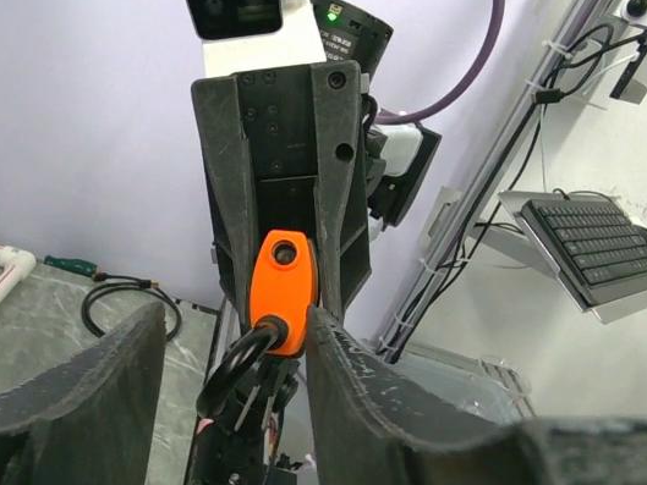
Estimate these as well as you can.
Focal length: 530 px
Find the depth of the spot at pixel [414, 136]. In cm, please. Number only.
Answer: 58.4
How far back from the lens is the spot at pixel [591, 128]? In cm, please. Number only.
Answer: 100.5
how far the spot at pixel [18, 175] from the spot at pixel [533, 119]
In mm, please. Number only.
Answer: 774
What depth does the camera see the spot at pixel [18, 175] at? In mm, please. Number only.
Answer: 784
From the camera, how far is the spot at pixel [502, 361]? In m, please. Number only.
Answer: 1.120
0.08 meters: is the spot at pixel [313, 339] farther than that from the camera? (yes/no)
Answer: Yes.
